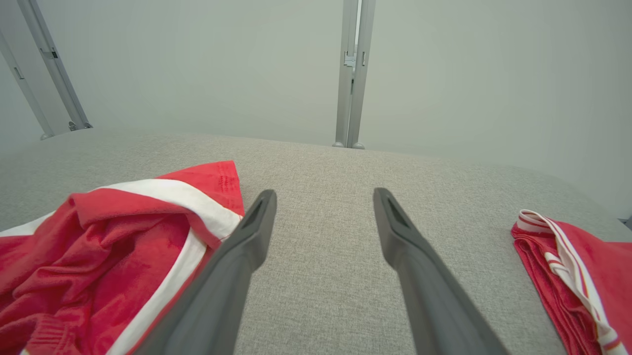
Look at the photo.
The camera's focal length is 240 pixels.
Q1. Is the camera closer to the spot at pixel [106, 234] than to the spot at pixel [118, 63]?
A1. yes

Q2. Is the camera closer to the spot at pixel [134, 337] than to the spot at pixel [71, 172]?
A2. yes

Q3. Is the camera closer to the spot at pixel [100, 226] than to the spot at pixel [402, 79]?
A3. yes

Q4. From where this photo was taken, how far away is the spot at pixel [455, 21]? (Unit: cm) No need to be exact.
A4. 57 centimeters

